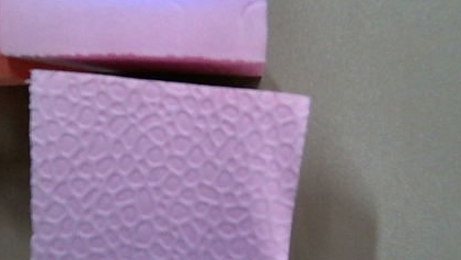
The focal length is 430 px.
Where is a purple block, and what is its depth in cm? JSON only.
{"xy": [164, 181], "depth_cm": 9.3}
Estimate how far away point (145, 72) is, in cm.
10.5
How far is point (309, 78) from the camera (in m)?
0.15
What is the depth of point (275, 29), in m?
0.15
